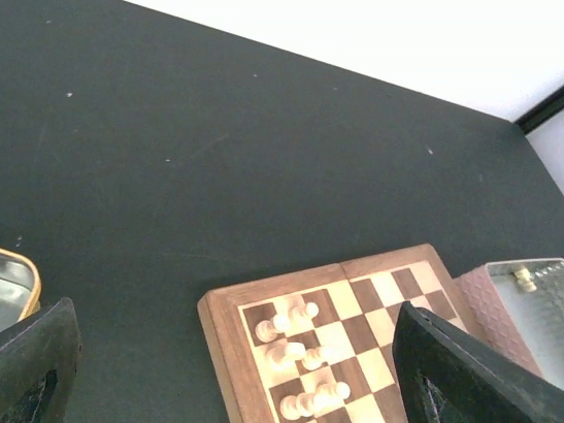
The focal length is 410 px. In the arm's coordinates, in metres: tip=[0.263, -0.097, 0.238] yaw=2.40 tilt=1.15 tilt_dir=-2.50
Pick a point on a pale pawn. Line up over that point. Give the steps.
Pale pawn: pixel (267, 329)
Where the gripper would land: below the image
Gap right in the image ≈ 0.104 m
Gap up in the image ≈ 0.073 m
Image right, in the arm's axes = (cos(yaw), sin(yaw)) = (cos(2.40), sin(2.40)) = (-0.737, 0.675)
Image up, in the arm's axes = (-sin(yaw), cos(yaw)) = (-0.675, -0.737)
Move = gap right · image right + gap up · image up = 0.104 · (-0.737, 0.675) + 0.073 · (-0.675, -0.737) = (-0.126, 0.016) m
Target = tip + move = (0.263, -0.097) + (-0.126, 0.016) = (0.137, -0.081) m
Length of the move = √((-0.126)² + 0.016²) = 0.127 m
Lined up already (within 0.02 m)? 0.127 ≥ 0.02, so no
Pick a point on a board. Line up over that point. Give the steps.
Board: pixel (359, 294)
Where the gripper would land: below the image
Gap right in the image ≈ 0.207 m
Gap up in the image ≈ 0.125 m
Image right, in the arm's axes = (cos(yaw), sin(yaw)) = (cos(2.40), sin(2.40)) = (-0.737, 0.675)
Image up, in the arm's axes = (-sin(yaw), cos(yaw)) = (-0.675, -0.737)
Move = gap right · image right + gap up · image up = 0.207 · (-0.737, 0.675) + 0.125 · (-0.675, -0.737) = (-0.237, 0.048) m
Target = tip + move = (0.263, -0.097) + (-0.237, 0.048) = (0.026, -0.049) m
Length of the move = √((-0.237)² + 0.048²) = 0.242 m
Lined up already (within 0.02 m)? 0.242 ≥ 0.02, so no
